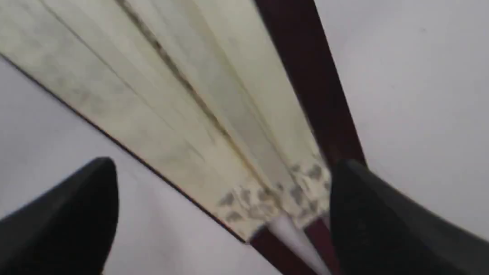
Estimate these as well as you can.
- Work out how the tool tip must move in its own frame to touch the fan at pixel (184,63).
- left: 1.5 cm, up: 2.4 cm, forward: 5.2 cm
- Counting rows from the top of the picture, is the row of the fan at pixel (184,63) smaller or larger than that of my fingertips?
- smaller
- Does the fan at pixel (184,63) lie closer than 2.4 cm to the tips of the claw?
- no
